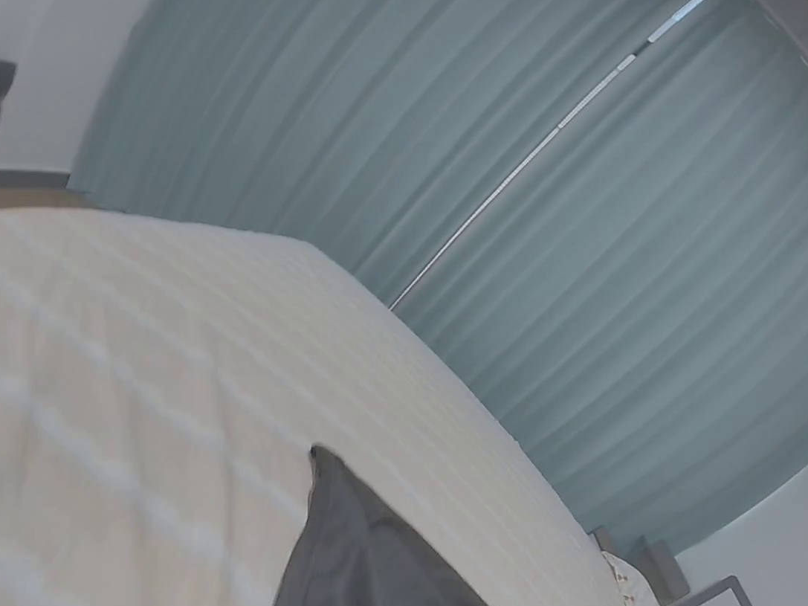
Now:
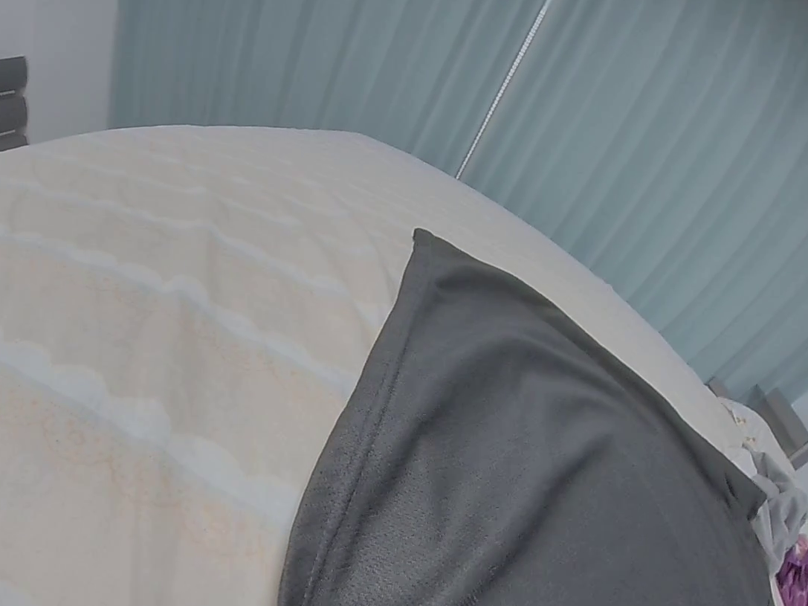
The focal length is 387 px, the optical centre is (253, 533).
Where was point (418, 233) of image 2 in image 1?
[315, 454]
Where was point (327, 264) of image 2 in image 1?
[139, 591]
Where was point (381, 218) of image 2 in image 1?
[273, 425]
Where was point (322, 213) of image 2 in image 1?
[185, 434]
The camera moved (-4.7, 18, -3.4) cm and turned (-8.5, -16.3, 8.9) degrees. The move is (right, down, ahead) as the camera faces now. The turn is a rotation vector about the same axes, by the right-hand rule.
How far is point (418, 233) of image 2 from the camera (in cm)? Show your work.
In image 1: (315, 454)
Lens distortion: too large to triangulate
Estimated depth ≈ 30.3 cm
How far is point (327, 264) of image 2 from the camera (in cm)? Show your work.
In image 1: (139, 591)
Lens distortion: too large to triangulate
Estimated depth ≈ 22.0 cm
